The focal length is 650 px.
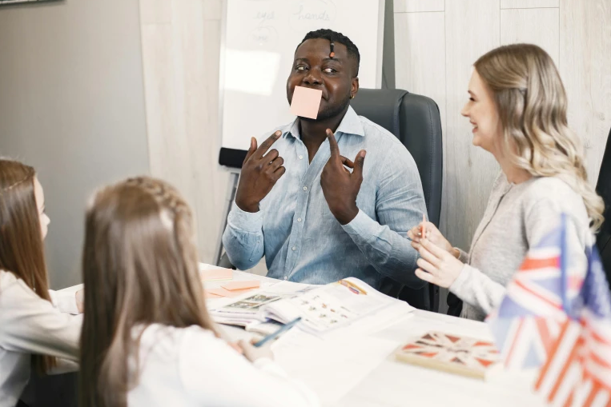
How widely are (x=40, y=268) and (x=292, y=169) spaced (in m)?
0.86

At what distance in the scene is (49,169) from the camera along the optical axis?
12.8 ft

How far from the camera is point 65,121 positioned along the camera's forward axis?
3758 mm

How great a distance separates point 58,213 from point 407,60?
7.92ft

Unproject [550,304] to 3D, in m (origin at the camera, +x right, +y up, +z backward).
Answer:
(0.33, -0.14, -0.88)

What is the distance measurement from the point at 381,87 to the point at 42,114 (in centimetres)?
234

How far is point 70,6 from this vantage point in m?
3.55

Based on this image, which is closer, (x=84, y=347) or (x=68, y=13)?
(x=84, y=347)

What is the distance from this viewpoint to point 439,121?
80.4 inches

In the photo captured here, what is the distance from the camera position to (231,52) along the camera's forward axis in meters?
2.78

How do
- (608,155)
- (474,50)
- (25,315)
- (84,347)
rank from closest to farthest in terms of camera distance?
(84,347) → (25,315) → (608,155) → (474,50)

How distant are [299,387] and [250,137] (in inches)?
72.3

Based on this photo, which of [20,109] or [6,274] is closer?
[6,274]

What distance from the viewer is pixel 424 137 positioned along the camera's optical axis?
202 cm

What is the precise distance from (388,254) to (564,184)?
0.53 metres

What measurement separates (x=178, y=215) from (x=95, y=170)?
110 inches

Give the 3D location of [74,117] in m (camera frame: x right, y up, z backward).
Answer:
(-1.31, 0.49, -3.70)

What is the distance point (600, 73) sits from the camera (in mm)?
2088

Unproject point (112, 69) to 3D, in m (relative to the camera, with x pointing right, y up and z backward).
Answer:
(-1.01, 0.70, -3.42)

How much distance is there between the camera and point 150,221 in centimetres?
98

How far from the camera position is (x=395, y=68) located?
2.45 m

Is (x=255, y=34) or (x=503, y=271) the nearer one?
(x=503, y=271)

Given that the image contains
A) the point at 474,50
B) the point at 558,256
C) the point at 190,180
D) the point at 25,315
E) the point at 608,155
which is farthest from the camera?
the point at 190,180
